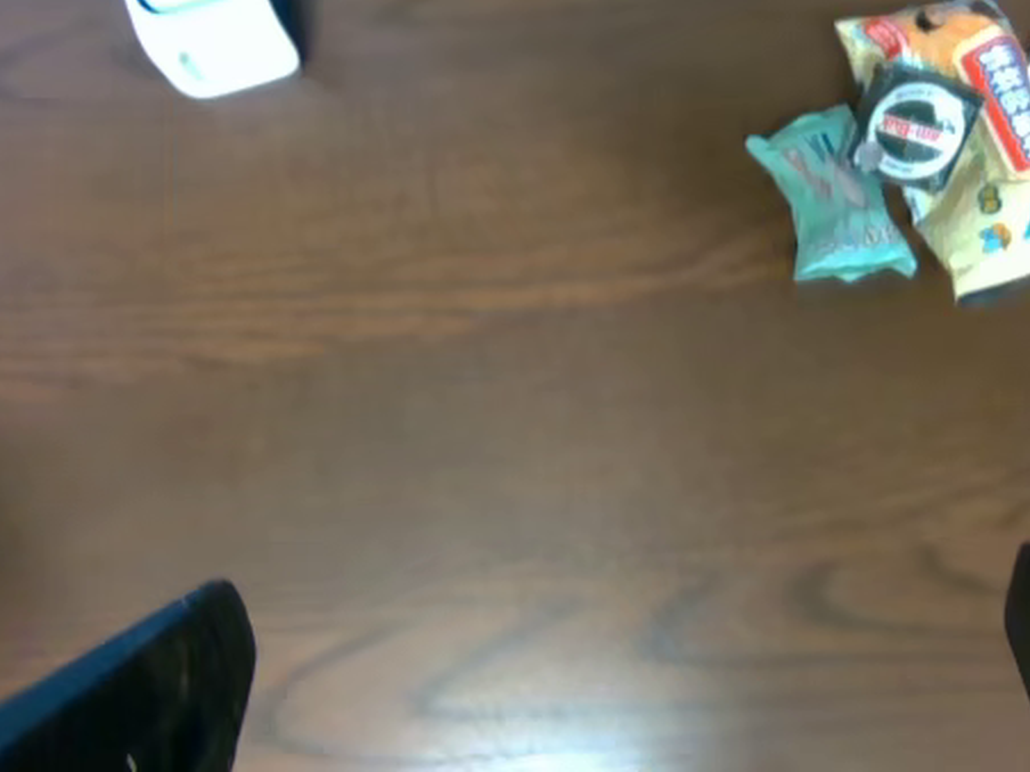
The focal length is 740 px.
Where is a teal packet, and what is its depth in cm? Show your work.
Pixel: (851, 240)
Edges: (800, 119), (858, 277)
Size in the image = sqrt((858 - 800)^2 + (277 - 119)^2) = 168 px
Real size: about 11.0 cm
Distance = focal length * real size / size in the image = 740 * 11.0 / 168 = 48.5 cm
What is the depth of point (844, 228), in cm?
45.0
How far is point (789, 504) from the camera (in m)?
0.449
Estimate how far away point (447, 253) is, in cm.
49.9
